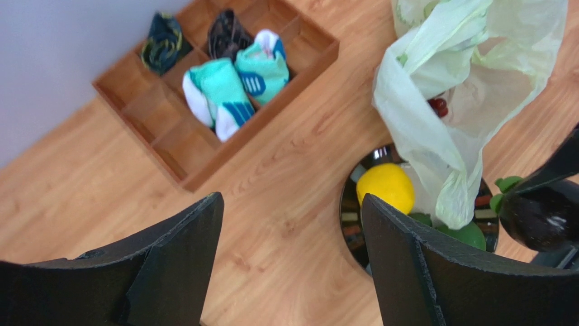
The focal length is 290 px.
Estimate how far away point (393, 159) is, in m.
0.45
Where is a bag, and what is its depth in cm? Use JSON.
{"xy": [475, 43], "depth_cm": 36.6}
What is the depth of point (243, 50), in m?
0.47
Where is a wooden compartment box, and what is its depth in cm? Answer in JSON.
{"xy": [143, 95], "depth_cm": 49.2}
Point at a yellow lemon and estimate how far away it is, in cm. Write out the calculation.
Pixel: (385, 182)
Edges: (359, 180), (413, 191)
Apparent size = √((413 − 359)² + (191 − 180)²) = 55 px
True size ≈ 7.2 cm
Depth = focal length × true size ÷ apparent size = 290 × 7.2 ÷ 55 = 38.0 cm
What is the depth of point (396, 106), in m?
0.32
